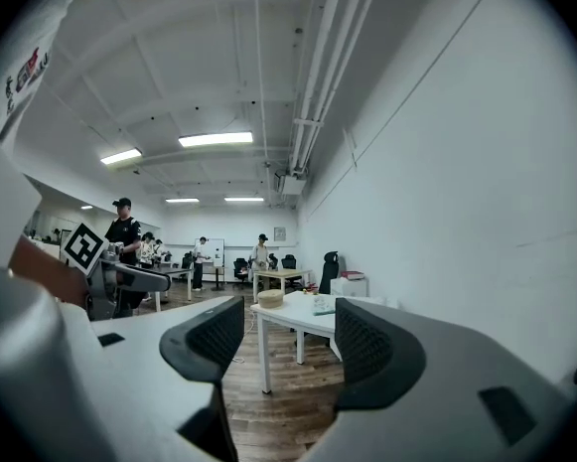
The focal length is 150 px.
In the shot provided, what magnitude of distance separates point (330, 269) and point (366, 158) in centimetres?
143.2

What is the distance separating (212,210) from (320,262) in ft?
15.39

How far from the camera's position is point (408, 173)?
84.4cm

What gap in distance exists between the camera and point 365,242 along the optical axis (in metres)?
1.44

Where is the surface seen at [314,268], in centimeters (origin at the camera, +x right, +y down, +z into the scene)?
(60.1, 88.3, 341.6)

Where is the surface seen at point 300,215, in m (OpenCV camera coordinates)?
(0.408, -0.545, 5.093)

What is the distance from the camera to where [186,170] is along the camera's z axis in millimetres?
3596

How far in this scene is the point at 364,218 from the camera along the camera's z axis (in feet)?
4.77

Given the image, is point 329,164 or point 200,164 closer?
point 329,164

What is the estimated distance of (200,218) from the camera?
5421mm

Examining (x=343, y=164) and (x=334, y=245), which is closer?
(x=343, y=164)

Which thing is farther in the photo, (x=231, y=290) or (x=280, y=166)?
(x=231, y=290)

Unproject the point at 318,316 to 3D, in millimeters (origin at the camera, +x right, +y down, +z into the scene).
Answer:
(175, 505, 811)

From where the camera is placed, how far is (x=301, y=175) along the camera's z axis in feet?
10.92

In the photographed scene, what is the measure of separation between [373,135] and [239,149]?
9.147 ft

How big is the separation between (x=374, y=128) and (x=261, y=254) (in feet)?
10.77

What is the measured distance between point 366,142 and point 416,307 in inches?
58.89

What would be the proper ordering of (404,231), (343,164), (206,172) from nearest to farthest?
(404,231) < (343,164) < (206,172)

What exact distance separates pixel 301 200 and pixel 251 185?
5.553ft

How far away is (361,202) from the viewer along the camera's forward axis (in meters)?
1.48

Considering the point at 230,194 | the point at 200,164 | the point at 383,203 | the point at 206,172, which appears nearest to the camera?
the point at 383,203

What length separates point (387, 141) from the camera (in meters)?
0.99

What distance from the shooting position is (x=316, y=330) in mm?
702
